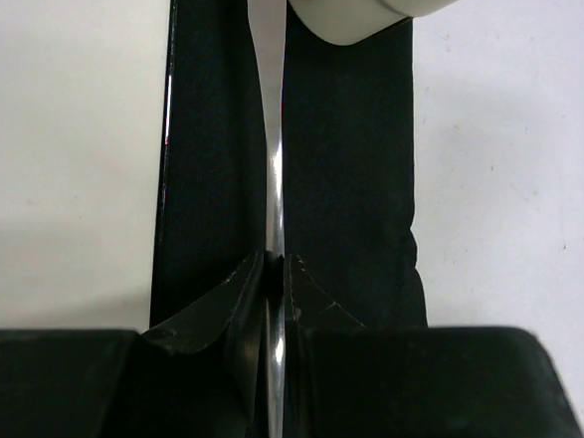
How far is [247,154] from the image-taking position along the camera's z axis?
16.8cm

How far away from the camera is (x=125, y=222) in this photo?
139 mm

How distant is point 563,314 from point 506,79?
0.21m

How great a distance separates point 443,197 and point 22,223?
0.22 meters

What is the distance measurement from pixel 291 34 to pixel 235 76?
0.04 m

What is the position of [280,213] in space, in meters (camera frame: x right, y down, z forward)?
(-0.005, -0.002, 0.163)

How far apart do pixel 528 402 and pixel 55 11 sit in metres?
0.16

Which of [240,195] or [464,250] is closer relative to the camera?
[240,195]

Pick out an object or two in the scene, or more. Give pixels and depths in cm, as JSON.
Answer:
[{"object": "thin knife", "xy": [270, 95], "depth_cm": 16.5}, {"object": "black mat", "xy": [342, 174], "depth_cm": 19.9}]

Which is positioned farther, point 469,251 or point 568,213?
point 568,213

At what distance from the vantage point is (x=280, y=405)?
158 millimetres

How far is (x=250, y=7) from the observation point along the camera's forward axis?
0.16 meters

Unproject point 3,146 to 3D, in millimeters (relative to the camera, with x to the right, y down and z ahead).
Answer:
(-90, -23, 121)

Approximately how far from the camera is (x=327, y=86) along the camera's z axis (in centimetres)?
19.4

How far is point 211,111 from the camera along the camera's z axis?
158 millimetres

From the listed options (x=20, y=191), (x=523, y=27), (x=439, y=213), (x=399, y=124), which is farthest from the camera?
(x=523, y=27)

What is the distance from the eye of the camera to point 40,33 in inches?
4.86

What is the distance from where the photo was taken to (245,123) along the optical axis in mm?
167
